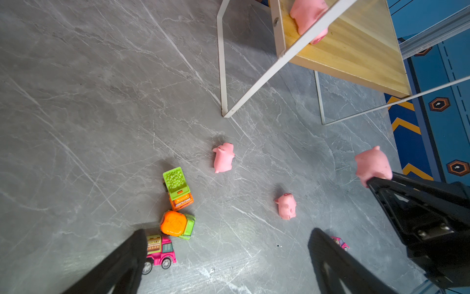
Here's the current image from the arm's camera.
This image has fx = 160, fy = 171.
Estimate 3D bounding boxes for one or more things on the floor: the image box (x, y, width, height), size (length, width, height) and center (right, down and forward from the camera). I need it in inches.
green orange toy truck: [160, 210, 35, 30], [1.7, 1.1, 1.5], [-3.1, 3.7, 8.7] in
green orange toy truck: [163, 167, 31, 44], [2.0, 1.1, 1.5], [-3.2, 2.1, 8.9] in

